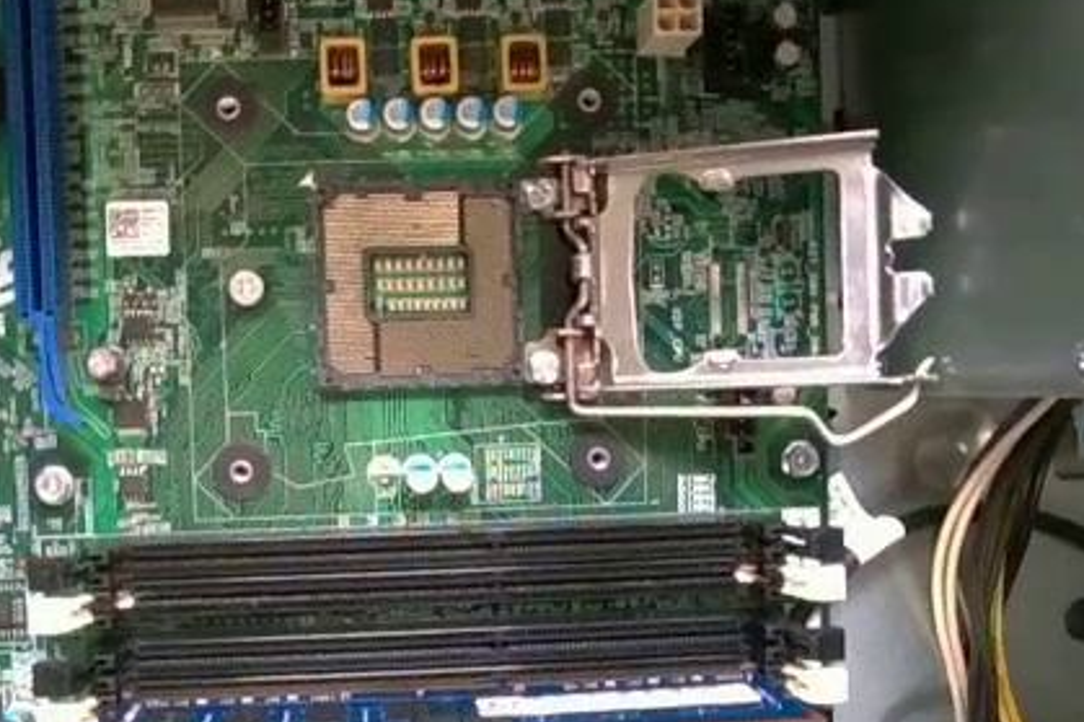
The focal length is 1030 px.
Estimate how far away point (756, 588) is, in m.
0.21
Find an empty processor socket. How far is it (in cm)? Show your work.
Position in the image: (417, 285)
Edges: (415, 193), (421, 384)
Apparent size = √((421 − 415)² + (384 − 193)²) = 191 px
Real size ≈ 3.9 cm
Depth = focal length × real size ÷ apparent size = 1030 × 3.9 ÷ 191 = 21.0 cm
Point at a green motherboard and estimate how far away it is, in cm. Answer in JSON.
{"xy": [262, 397], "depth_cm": 21.3}
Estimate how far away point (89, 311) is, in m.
0.21
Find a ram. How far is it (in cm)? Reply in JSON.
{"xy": [340, 718], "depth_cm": 19.4}
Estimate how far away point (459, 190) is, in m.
0.21
